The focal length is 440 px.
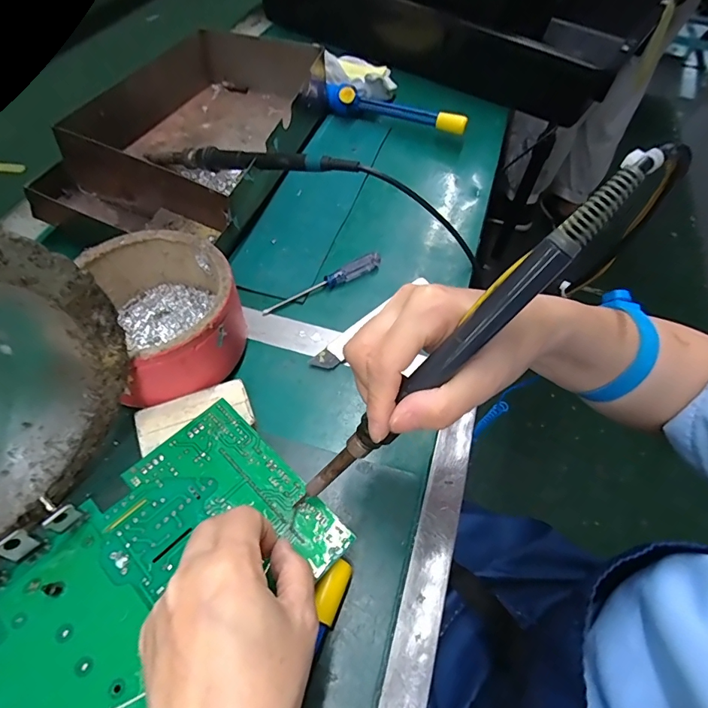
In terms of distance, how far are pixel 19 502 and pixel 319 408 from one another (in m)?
0.194

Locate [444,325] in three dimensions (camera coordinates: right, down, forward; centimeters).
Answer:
(3.9, -1.2, 19.3)

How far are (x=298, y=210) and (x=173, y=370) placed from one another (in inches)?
9.33

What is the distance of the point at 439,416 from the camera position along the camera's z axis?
189mm

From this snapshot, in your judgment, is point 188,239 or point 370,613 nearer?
point 370,613

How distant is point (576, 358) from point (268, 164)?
1.009 feet

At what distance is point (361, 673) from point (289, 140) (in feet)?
1.473

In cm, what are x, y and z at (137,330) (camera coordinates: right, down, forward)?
(-16.8, -1.8, 34.4)

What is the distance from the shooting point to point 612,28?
0.748 m

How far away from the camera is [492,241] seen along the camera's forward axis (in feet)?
4.900

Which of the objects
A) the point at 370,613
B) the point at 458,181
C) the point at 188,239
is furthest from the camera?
the point at 458,181

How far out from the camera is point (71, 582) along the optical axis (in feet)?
0.754

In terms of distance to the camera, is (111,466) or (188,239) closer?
(111,466)

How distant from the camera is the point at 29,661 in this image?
20.9 cm

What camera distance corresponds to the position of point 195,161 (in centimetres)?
43.4

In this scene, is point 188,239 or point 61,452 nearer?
point 61,452

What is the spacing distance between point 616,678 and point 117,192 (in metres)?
0.497

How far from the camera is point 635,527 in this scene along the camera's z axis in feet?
3.307

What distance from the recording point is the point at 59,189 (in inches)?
16.00

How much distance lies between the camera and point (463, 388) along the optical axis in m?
0.192

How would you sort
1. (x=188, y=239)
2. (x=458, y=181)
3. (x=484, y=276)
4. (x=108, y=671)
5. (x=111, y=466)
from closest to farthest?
(x=108, y=671)
(x=111, y=466)
(x=188, y=239)
(x=458, y=181)
(x=484, y=276)

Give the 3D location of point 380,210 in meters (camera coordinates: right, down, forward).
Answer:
(0.027, -0.146, 0.460)

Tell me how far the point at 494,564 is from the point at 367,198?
404mm
